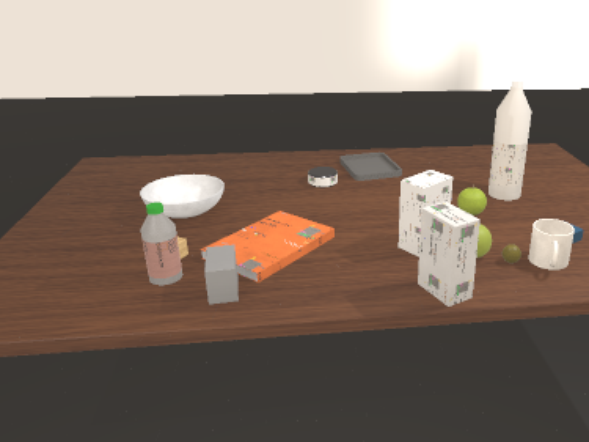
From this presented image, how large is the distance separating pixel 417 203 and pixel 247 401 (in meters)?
0.94

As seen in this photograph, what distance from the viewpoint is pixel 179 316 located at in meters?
1.05

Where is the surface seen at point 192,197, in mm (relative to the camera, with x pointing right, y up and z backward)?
(-262, 62, -1527)

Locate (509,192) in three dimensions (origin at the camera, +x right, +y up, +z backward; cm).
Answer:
(57.3, 7.5, -143.3)

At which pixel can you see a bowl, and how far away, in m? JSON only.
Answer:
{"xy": [184, 194], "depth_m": 1.532}

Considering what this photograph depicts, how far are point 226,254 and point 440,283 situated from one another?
0.41m

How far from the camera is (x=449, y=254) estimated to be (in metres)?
0.98

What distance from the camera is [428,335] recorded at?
1995mm

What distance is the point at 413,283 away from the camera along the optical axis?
3.599 feet

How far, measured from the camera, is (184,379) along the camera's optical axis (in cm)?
188.7

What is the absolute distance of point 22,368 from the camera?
78.80 inches

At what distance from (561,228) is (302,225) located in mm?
578

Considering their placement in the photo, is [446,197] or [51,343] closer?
[51,343]

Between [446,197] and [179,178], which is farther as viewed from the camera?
[179,178]

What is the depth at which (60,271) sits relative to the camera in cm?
122.6

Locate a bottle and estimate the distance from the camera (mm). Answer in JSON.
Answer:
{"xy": [509, 143], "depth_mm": 1379}

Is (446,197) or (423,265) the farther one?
(446,197)

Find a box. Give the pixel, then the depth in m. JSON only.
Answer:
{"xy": [222, 274], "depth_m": 1.053}

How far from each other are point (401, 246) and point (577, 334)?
112.2 centimetres

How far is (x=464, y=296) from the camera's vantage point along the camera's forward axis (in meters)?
1.03
